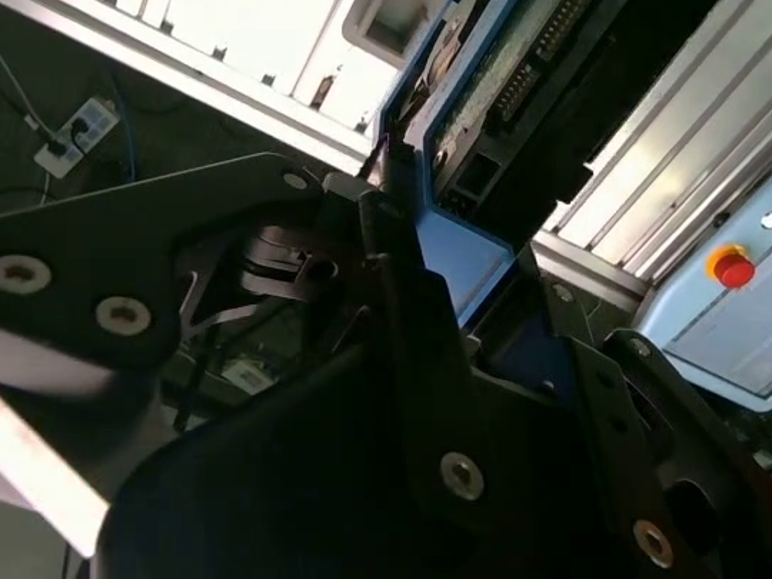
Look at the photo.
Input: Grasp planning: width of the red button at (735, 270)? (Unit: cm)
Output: Around 3.0 cm
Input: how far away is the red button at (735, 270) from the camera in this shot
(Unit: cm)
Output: Around 47.2 cm
